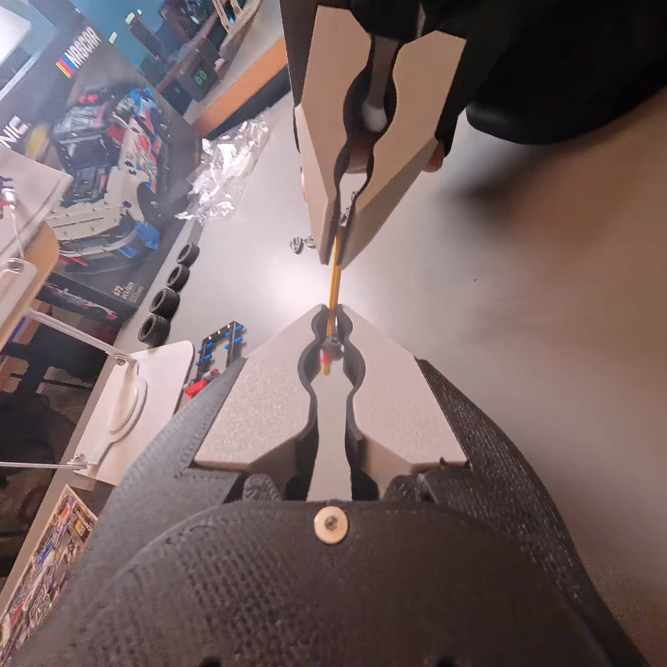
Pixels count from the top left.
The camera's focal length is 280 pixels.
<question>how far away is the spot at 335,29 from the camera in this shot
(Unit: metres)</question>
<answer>0.115 m.</answer>
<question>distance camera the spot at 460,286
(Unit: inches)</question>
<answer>7.3 in.</answer>
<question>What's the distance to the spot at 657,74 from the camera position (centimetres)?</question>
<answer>16.0 cm.</answer>
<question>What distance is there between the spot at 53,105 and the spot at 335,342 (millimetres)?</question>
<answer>602 mm.</answer>
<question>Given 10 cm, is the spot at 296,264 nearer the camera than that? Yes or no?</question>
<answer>No.</answer>
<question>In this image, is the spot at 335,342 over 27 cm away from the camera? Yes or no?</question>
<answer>No.</answer>
